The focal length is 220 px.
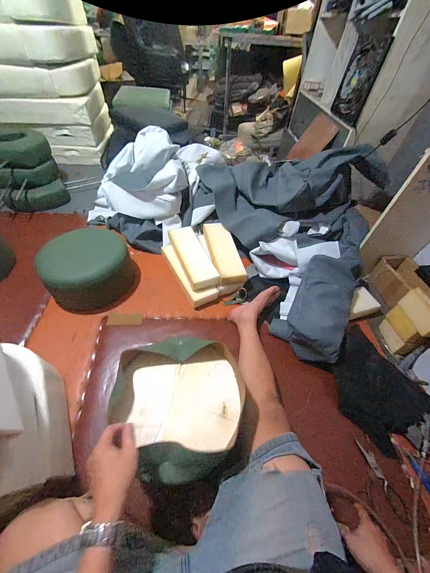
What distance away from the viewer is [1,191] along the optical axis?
1.12m

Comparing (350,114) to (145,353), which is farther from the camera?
(350,114)

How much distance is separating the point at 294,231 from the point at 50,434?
42.44 inches

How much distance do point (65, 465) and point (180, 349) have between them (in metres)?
0.40

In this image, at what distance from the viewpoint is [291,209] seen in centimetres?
97.4

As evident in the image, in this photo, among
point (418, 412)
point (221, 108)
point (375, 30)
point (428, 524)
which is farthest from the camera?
point (221, 108)

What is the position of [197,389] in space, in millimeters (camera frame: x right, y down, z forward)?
(-48, 281, 600)

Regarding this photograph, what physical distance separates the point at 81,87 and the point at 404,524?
2344mm

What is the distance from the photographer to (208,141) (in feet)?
6.13

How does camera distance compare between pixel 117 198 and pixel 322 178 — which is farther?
pixel 117 198

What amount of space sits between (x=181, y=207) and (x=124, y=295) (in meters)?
0.51

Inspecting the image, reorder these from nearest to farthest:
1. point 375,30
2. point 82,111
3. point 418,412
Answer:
1. point 418,412
2. point 375,30
3. point 82,111

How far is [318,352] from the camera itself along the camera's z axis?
738 mm

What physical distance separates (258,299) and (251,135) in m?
1.54

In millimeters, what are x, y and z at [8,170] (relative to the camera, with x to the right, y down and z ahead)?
(-1035, -583, 1103)

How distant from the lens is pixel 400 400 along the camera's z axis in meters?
0.72

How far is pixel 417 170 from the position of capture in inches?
28.57

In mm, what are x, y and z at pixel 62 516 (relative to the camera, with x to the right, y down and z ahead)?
(-287, 432, 414)

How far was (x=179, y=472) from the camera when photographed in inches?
19.17

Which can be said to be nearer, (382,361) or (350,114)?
(382,361)

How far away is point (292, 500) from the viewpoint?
16.70 inches

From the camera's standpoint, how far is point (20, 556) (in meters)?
0.36

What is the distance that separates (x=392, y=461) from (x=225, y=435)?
1.725ft
